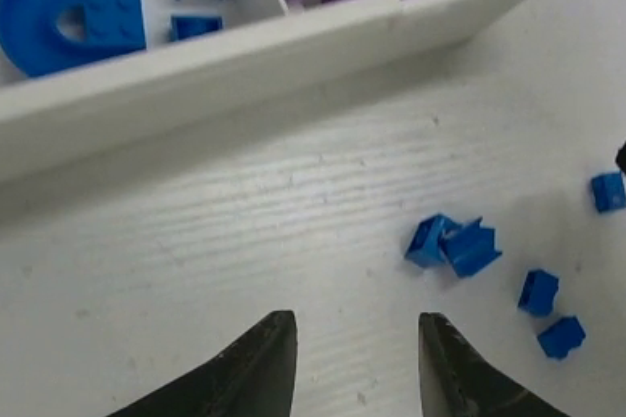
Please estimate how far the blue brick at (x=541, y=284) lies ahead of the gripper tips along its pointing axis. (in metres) 0.061 m.
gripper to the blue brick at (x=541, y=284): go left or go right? Right.
